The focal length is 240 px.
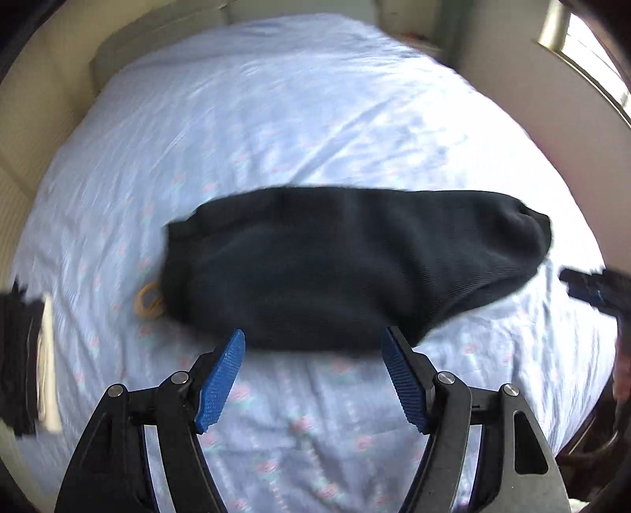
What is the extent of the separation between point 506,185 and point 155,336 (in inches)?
24.15

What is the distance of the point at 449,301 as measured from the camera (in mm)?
227

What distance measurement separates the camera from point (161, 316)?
239mm

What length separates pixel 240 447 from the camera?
19.0cm

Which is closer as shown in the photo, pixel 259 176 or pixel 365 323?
pixel 365 323

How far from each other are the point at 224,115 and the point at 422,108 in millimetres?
429

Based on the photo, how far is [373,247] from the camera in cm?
23.7

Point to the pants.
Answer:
(347, 268)

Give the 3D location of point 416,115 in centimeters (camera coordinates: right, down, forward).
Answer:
(22.2, -32.4, 40.2)

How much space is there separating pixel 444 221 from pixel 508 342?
0.187 metres

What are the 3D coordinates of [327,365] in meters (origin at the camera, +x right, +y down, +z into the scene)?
(0.015, 0.097, 0.226)

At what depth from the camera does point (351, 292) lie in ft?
0.714

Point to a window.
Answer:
(592, 51)

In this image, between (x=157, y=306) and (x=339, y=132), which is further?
(x=339, y=132)

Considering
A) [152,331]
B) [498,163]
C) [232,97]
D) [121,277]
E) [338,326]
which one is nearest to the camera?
[338,326]

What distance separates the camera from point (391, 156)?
0.343 metres

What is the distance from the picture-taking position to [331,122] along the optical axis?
375mm

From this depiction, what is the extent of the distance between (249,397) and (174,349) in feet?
0.326

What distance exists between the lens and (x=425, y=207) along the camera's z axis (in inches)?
10.69
